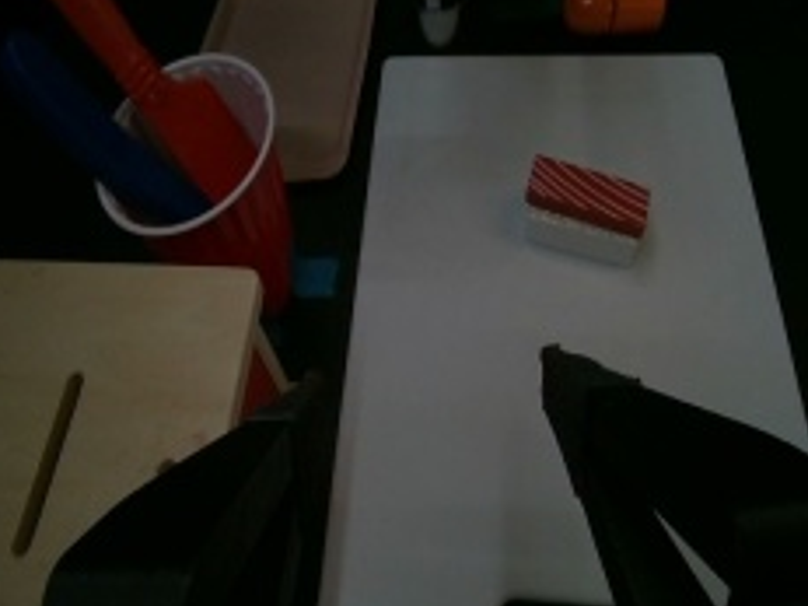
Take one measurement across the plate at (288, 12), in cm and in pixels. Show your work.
Real span ≈ 13.1 cm
Edges: (203, 41), (362, 70)
Span in pixels = sqrt((362 - 203)^2 + (70 - 41)^2) = 162 px
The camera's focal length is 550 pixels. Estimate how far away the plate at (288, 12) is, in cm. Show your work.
Distance from the camera = focal length * real span / span in pixels = 550 * 13.1 / 162 = 44.5 cm
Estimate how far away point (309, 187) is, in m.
0.378
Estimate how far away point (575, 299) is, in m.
0.327
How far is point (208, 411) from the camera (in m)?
0.210
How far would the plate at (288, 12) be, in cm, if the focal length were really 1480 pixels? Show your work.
Distance from the camera = focal length * real span / span in pixels = 1480 * 13.1 / 162 = 119.7 cm
